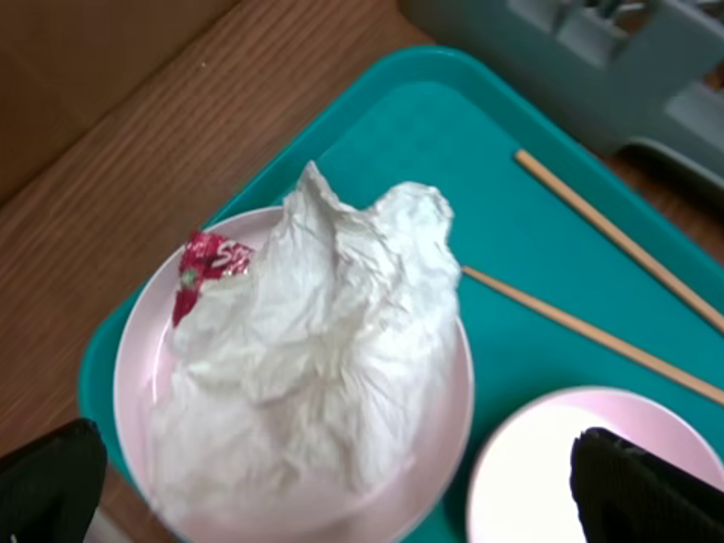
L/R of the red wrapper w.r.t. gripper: left
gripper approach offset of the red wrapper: 5.9 inches
